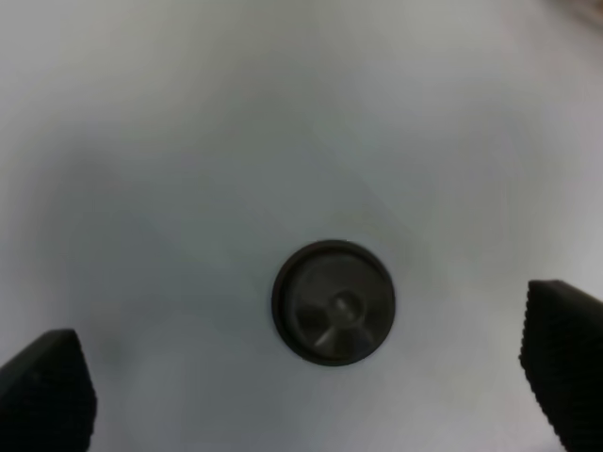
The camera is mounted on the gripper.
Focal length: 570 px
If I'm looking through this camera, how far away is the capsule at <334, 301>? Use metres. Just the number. 0.153
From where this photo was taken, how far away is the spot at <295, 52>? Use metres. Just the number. 0.158
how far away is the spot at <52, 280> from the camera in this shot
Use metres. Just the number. 0.148
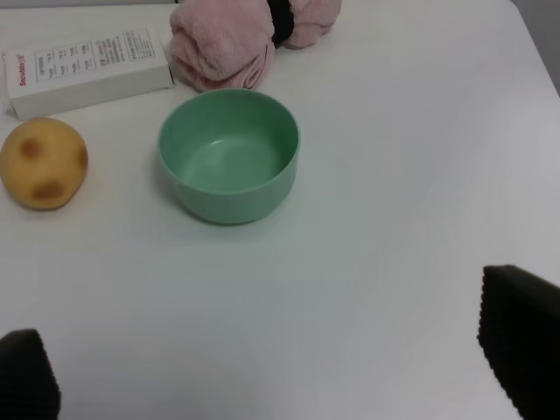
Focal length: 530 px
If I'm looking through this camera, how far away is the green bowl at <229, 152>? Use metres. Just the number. 0.451
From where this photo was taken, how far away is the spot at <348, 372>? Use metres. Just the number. 0.341
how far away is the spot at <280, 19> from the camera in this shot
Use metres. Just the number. 0.496
